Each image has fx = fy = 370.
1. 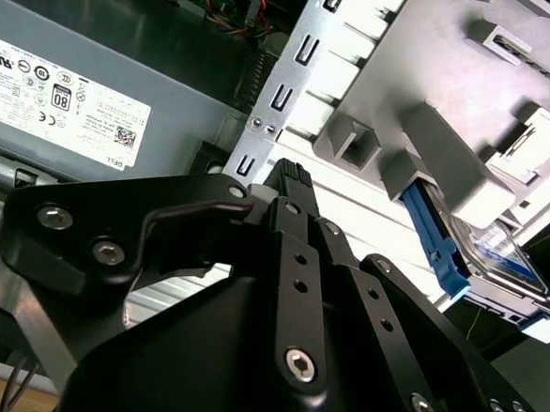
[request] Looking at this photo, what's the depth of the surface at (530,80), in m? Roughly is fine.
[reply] 0.31 m.
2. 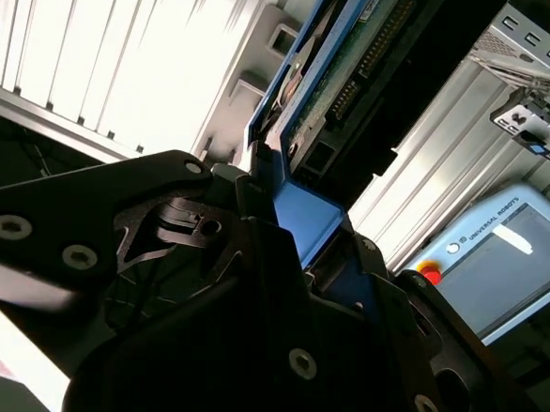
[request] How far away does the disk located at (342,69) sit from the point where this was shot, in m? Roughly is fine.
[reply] 0.13 m.
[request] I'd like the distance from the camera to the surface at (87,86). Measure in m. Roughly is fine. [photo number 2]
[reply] 0.44 m.
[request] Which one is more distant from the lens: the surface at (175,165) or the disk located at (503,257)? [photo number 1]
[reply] The disk located at (503,257).
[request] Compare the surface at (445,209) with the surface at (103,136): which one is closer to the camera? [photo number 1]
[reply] The surface at (103,136).
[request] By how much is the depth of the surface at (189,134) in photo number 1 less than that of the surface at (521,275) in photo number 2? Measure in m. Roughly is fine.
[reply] 0.37 m.
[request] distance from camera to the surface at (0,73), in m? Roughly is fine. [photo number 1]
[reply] 0.17 m.
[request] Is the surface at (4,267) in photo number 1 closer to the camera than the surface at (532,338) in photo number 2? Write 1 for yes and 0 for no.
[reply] 1
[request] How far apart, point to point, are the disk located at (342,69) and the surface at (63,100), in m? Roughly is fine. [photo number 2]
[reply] 0.43 m.
